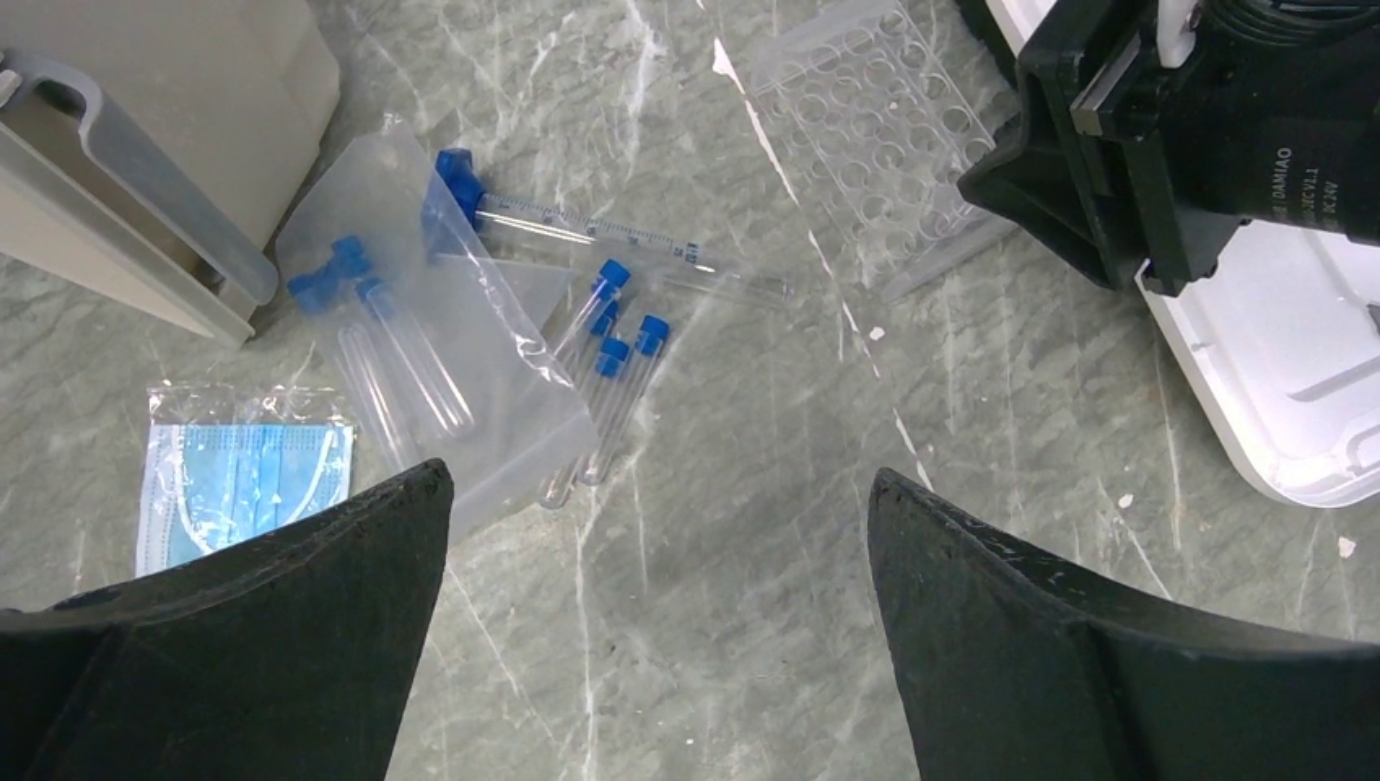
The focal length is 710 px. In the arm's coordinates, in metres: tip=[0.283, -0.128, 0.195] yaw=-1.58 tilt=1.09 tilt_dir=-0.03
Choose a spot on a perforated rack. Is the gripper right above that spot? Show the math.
Perforated rack: at (863, 147)
Where the gripper would land: (664, 512)
Error right in the picture: about 0.099 m
Error up in the picture: about 0.185 m
Picture right, in the arm's axes = (cos(yaw), sin(yaw)) = (cos(-1.58), sin(-1.58)) = (-0.009, -1.000)
Picture up, in the arm's axes = (-sin(yaw), cos(yaw)) = (1.000, -0.009)
Move = error right * picture right + error up * picture up = 0.099 * (-0.009, -1.000) + 0.185 * (1.000, -0.009) = (0.184, -0.101) m
Target = tip + move = (0.283, -0.128) + (0.184, -0.101) = (0.467, -0.229) m
Length of the move = sqrt(0.184^2 + (-0.101)^2) = 0.210 m
Lined up (within 0.02 m)? 0.210 >= 0.02, so no
